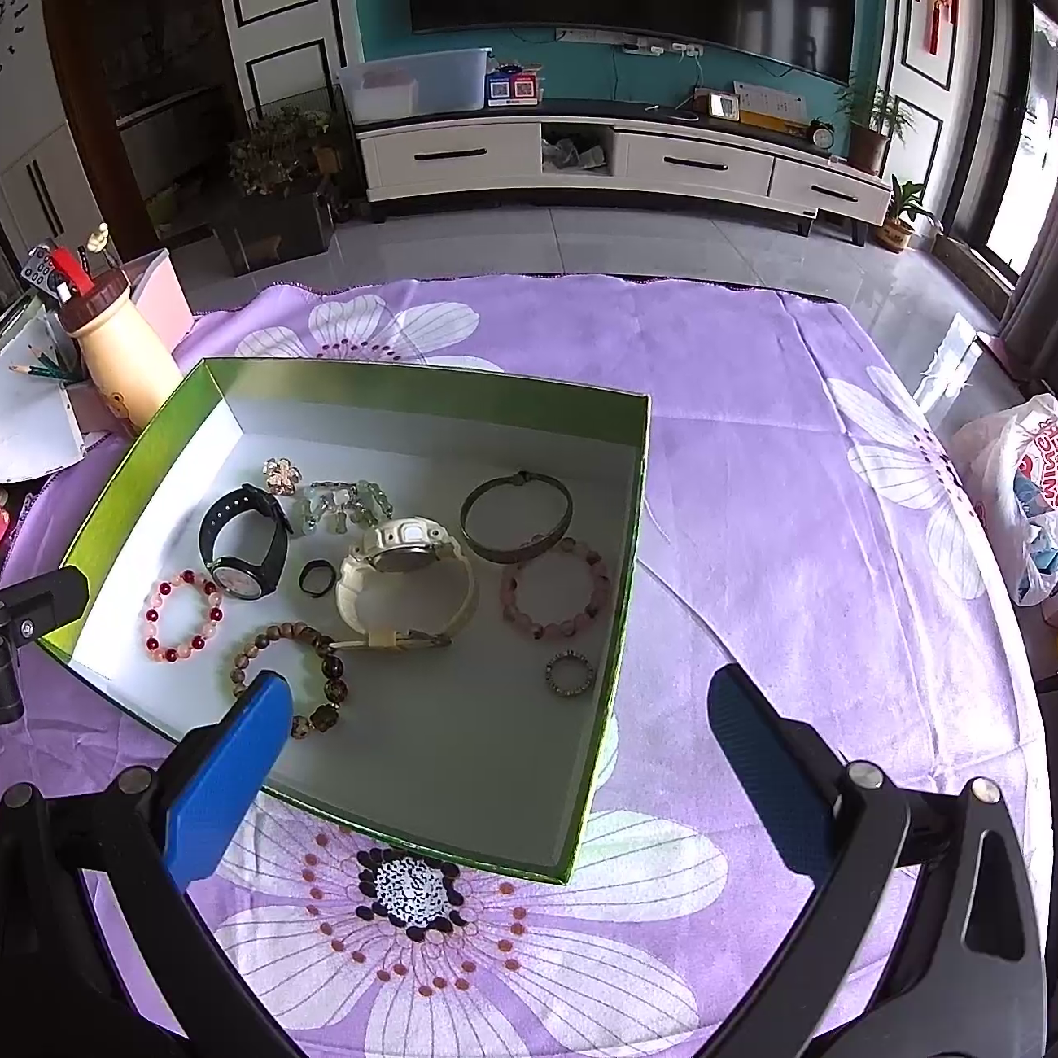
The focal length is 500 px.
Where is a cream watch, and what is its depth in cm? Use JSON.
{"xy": [404, 545], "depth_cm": 22.5}
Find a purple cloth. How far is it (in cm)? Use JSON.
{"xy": [815, 541], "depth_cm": 26.0}
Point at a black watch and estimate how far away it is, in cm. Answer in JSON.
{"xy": [236, 578], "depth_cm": 23.6}
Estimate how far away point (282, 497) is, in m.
0.293
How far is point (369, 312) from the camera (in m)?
0.402
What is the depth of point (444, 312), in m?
0.398
